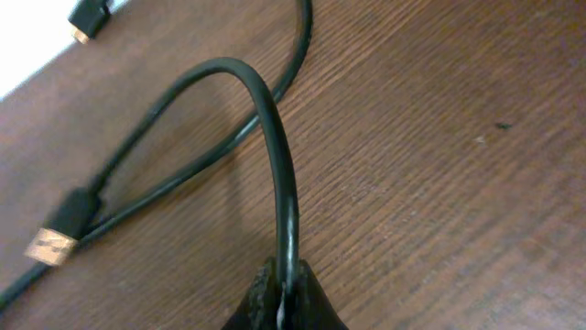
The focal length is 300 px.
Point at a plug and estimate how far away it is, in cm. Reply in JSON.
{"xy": [61, 232], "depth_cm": 13.6}
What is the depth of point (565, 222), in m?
0.10
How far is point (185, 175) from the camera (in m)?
0.14
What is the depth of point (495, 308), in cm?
9.4
